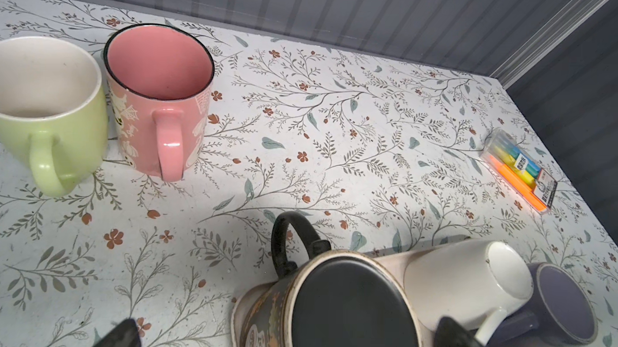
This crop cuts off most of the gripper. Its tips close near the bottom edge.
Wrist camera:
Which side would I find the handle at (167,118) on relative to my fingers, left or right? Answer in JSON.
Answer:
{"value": "left"}
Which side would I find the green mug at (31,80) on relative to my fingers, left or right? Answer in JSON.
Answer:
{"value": "left"}
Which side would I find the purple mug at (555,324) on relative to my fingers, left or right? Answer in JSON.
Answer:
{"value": "right"}
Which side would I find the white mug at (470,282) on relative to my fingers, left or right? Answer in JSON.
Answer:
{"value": "right"}
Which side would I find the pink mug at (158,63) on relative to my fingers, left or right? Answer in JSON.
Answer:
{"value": "left"}
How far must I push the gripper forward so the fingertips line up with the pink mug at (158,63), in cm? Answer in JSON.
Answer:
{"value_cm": 24.8}
